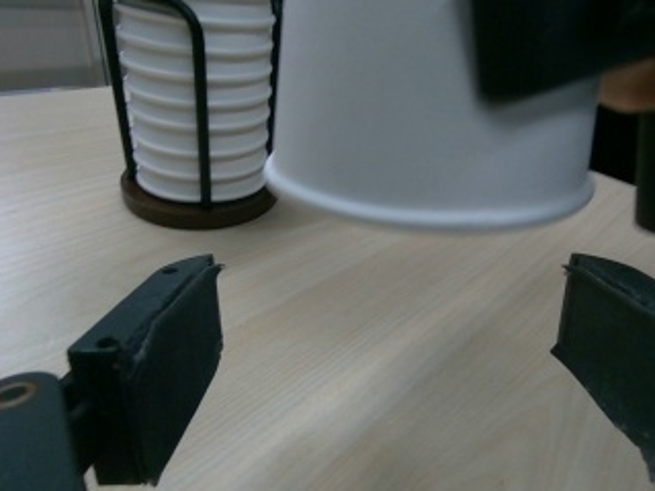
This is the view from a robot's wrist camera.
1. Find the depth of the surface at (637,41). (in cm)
7.6 cm
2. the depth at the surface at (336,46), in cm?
8.6 cm
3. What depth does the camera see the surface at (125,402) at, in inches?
2.6 in
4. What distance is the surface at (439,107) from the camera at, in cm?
8.3 cm
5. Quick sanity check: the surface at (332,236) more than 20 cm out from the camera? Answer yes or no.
yes
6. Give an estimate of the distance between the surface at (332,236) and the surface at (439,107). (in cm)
21.2 cm
